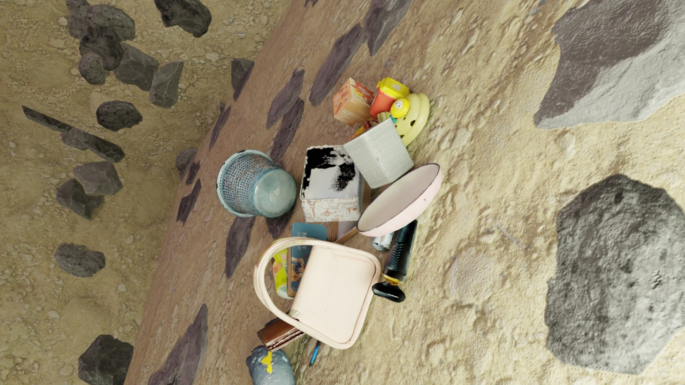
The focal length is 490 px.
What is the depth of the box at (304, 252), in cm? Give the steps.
Edges: (304, 222), (295, 291)
True size ~ 16.1 cm
Size in pixels = sqrt((304 - 295)**2 + (291 - 222)**2) = 70 px
Depth = focal length * true size / size in pixels = 490 * 16.1 / 70 = 112.7 cm
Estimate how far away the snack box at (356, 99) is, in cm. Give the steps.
Edges: (351, 77), (351, 127)
True size ~ 12.8 cm
Size in pixels = 127 - 77 = 50 px
Depth = focal length * true size / size in pixels = 490 * 12.8 / 50 = 125.4 cm
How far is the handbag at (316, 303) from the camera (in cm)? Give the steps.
Edges: (253, 271), (370, 304)
True size ~ 23.0 cm
Size in pixels = sqrt((370 - 253)**2 + (304 - 271)**2) = 122 px
Depth = focal length * true size / size in pixels = 490 * 23.0 / 122 = 92.4 cm
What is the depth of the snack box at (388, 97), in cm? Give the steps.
Edges: (370, 113), (404, 84)
True size ~ 10.3 cm
Size in pixels = sqrt((404 - 370)**2 + (113 - 84)**2) = 45 px
Depth = focal length * true size / size in pixels = 490 * 10.3 / 45 = 112.2 cm
